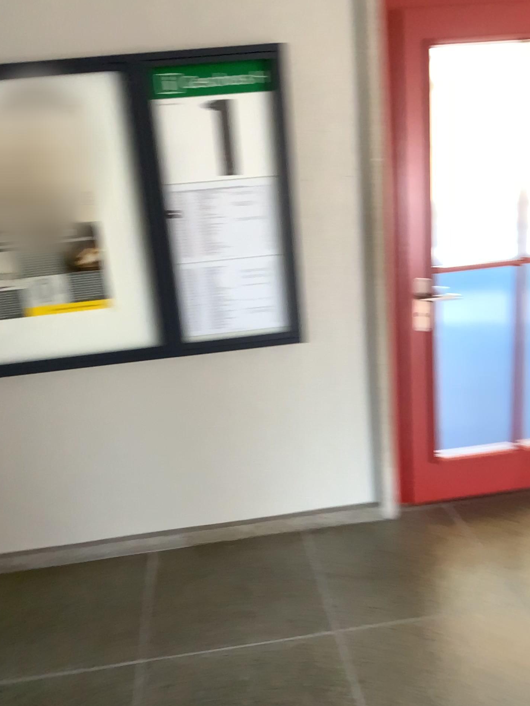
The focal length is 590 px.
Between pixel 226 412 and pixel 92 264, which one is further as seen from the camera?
pixel 226 412

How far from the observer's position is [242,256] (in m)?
2.39

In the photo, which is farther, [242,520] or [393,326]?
[242,520]

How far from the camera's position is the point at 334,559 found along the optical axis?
2.47 meters

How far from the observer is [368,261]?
246 centimetres

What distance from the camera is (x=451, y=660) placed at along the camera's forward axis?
1.92 metres

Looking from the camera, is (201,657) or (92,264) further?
(92,264)

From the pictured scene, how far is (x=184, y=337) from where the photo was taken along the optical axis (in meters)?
2.46

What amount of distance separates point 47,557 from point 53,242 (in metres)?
1.36

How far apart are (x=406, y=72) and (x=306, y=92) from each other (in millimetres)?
396

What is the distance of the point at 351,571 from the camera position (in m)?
2.39

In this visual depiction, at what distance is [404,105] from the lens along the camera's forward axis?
90.0 inches

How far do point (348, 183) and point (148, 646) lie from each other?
73.3 inches

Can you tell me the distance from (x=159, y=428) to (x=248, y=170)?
3.73ft

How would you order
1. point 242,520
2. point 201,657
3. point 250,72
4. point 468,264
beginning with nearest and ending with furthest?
point 201,657
point 250,72
point 468,264
point 242,520

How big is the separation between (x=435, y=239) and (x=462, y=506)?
4.10 feet

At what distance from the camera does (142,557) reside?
8.52 ft

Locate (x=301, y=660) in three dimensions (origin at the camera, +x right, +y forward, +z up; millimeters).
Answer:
(120, 1979, -1017)

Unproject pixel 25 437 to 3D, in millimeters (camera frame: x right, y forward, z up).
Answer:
(-1011, 2510, -356)

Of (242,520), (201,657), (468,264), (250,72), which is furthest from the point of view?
(242,520)

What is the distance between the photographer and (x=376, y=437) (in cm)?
270

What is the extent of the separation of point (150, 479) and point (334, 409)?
2.83 feet

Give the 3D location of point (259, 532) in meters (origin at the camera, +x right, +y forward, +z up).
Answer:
(-0.03, 2.68, -0.80)
